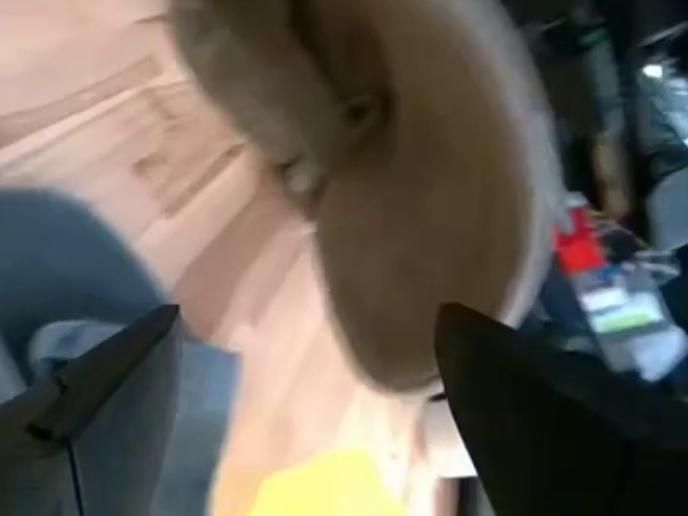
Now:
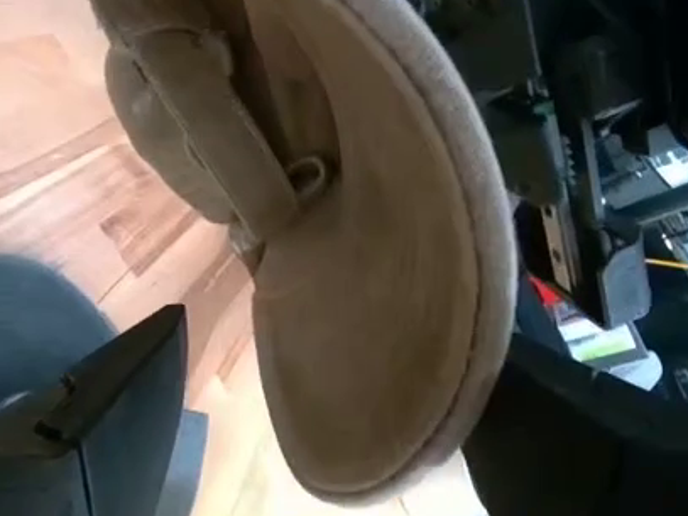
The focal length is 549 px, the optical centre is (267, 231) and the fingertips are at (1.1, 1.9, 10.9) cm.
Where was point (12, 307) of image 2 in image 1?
[49, 239]
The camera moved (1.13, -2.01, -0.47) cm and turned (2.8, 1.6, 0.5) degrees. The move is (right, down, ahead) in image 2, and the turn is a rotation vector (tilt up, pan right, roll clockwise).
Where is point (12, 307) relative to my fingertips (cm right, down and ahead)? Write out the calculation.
In image 1: (49, 239)
Lens distortion: small
Without the rotation = (49, 239) rotated by (-2.8, -1.6, -0.5) degrees = (31, 268)
Parallax in y = 268 - 307 = -39 px
Pixels from centre = 268 - 231 = 37 px
Depth = (focal length * move down - pixels from centre * move ahead) / parallax = (549 * (-2.01) - 37 * (-0.47)) / (-39) = (-1103.49 - (-17.39)) / (-39) = -1086.1 / (-39) = 27.8 cm
Right of the camera = (x - centre x) * depth / focal length = (12 - 267) * 27.8 / 549 = -12.9 cm
Down from the camera = (y - centre y) * depth / focal length = (307 - 231) * 27.8 / 549 = 3.8 cm
From the fingertips = (right, down, depth) - fingertips = (-12.9, 3.8, 27.8) - (1.1, 1.9, 10.9) = (-14.0, 1.9, 16.9) cm
Is that point where the fingertips would close? no
